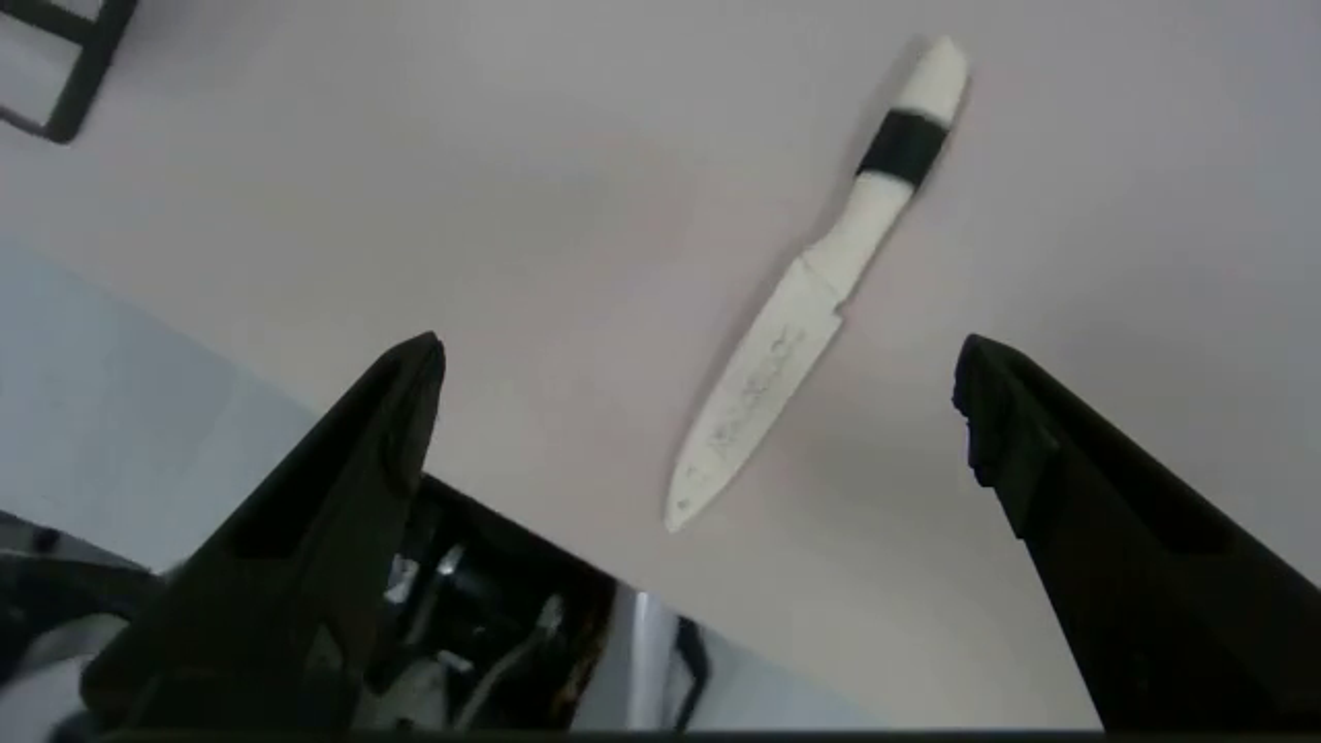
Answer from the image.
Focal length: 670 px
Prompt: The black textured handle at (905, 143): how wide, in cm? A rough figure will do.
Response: Approx. 2 cm.

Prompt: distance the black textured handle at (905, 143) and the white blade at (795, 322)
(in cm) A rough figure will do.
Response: Approx. 7 cm.

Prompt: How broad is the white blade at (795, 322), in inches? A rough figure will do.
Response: Approx. 1 in.

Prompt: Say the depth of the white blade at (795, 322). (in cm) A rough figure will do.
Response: Approx. 24 cm.

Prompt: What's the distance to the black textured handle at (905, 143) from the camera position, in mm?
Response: Approx. 228 mm.

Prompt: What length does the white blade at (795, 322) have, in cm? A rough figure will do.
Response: Approx. 10 cm.

